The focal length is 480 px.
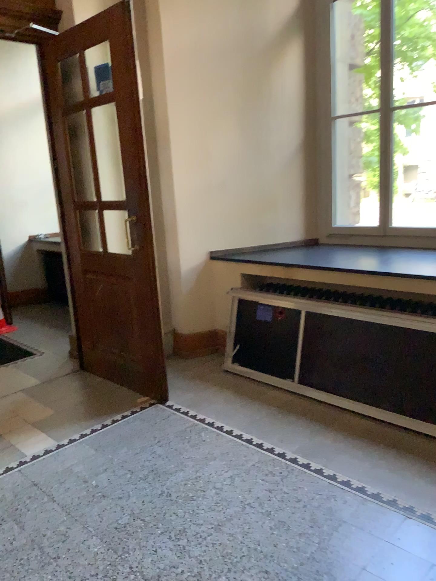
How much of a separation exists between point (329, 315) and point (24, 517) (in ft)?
7.18

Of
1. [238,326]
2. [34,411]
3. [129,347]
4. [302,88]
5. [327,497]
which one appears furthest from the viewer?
[302,88]

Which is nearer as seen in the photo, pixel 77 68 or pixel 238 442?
pixel 238 442

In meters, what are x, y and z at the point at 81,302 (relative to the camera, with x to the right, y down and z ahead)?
(-1.13, 0.15, 4.06)

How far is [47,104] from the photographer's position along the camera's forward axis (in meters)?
3.93

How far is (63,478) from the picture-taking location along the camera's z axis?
259cm

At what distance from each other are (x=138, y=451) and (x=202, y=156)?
2439mm

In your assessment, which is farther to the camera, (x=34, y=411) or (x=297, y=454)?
(x=34, y=411)

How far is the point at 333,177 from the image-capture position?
440 centimetres

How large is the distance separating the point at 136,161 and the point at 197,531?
7.25ft

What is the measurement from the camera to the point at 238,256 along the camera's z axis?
417cm

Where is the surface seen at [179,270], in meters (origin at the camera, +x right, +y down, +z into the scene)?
(-0.33, -0.12, 4.26)

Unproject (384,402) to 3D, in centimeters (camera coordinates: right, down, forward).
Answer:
(106, 75, 308)

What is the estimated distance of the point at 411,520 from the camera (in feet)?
7.07

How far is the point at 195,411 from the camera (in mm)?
3287

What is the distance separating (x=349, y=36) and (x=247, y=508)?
3954 millimetres

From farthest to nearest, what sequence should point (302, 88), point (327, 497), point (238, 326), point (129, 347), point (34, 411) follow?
point (302, 88), point (238, 326), point (129, 347), point (34, 411), point (327, 497)

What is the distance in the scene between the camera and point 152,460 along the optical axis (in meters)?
2.72

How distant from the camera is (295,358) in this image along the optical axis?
140 inches

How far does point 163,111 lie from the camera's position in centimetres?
396

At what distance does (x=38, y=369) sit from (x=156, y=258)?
1.40 meters

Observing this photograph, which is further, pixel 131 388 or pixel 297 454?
pixel 131 388

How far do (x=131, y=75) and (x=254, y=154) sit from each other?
4.83 feet
